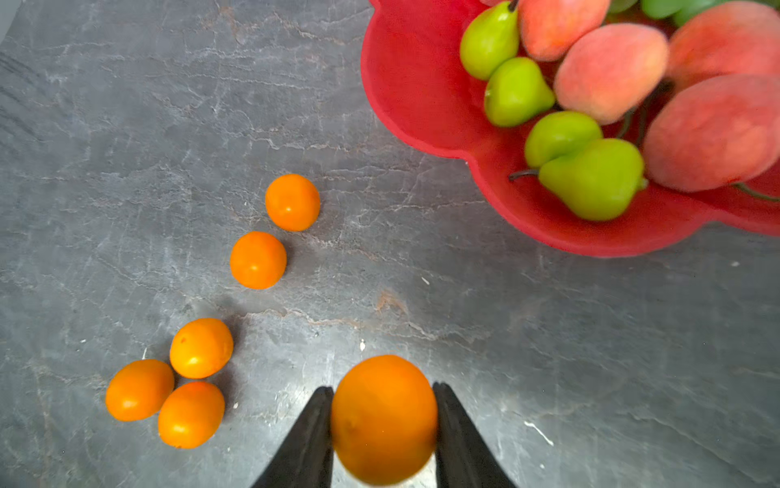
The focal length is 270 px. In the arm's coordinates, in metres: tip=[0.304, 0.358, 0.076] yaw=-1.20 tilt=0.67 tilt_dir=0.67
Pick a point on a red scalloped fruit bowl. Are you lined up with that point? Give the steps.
Red scalloped fruit bowl: pixel (423, 94)
Where the gripper would land if lowered straight down: (383, 399)
Error right in the image ≈ 0.012 m
Error up in the image ≈ 0.134 m
Image right, in the arm's axes = (cos(yaw), sin(yaw)) = (cos(-1.20), sin(-1.20)) = (0.362, -0.932)
Image up, in the arm's axes = (-sin(yaw), cos(yaw)) = (0.932, 0.362)
Move = error right * image right + error up * image up = 0.012 * (0.362, -0.932) + 0.134 * (0.932, 0.362) = (0.129, 0.037) m
Target = tip + move = (0.304, 0.358) + (0.129, 0.037) = (0.433, 0.395) m
Length of the move = sqrt(0.129^2 + 0.037^2) = 0.134 m
Lined up (within 0.02 m)? 0.134 >= 0.02, so no
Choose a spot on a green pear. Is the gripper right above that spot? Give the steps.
Green pear: pixel (518, 94)
Where the gripper would land if lowered straight down: (383, 399)
Error right in the image ≈ 0.060 m
Error up in the image ≈ 0.127 m
Image right, in the arm's axes = (cos(yaw), sin(yaw)) = (cos(-1.20), sin(-1.20)) = (0.362, -0.932)
Image up, in the arm's axes = (-sin(yaw), cos(yaw)) = (0.932, 0.362)
Move = error right * image right + error up * image up = 0.060 * (0.362, -0.932) + 0.127 * (0.932, 0.362) = (0.140, -0.010) m
Target = tip + move = (0.304, 0.358) + (0.140, -0.010) = (0.444, 0.348) m
Length of the move = sqrt(0.140^2 + (-0.010)^2) = 0.140 m
Lined up (within 0.02 m)? 0.140 >= 0.02, so no
